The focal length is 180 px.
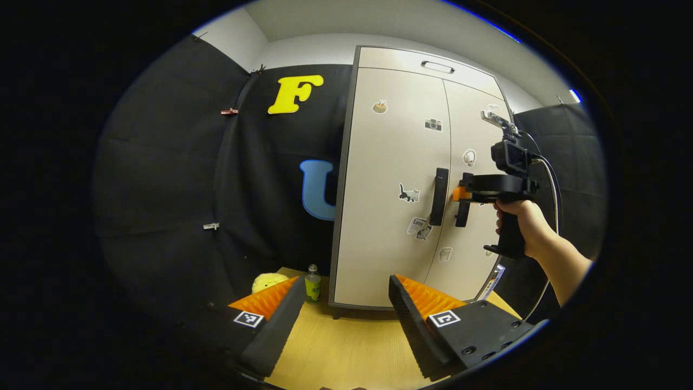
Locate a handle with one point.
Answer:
[437, 67]

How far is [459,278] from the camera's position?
0.385 m

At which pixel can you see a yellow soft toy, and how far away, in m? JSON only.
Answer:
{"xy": [268, 281], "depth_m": 0.555}

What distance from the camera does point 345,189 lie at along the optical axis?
1.349ft

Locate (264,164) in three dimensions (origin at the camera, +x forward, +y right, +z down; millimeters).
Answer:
(801, -419, -187)

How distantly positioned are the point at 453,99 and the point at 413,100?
0.444 feet

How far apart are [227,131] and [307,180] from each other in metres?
0.577

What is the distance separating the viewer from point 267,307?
0.083 metres

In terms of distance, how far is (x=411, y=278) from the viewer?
1.350 ft

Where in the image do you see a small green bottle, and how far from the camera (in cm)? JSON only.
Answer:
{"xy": [312, 281], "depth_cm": 59.1}

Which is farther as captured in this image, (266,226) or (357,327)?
(266,226)

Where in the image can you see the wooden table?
(346, 352)

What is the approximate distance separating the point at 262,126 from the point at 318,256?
846 millimetres

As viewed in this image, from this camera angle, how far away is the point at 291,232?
2.795 feet

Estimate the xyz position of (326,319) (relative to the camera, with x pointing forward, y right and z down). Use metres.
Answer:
(0.496, -0.074, 0.524)

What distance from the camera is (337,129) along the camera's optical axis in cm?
77.3

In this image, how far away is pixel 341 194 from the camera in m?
0.415

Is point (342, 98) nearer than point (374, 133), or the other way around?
point (374, 133)

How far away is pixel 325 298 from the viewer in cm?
64.0

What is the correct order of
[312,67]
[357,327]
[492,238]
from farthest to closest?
1. [312,67]
2. [357,327]
3. [492,238]

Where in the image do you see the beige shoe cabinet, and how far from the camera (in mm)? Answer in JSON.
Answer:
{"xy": [390, 179], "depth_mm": 395}

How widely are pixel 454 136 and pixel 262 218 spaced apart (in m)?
0.930
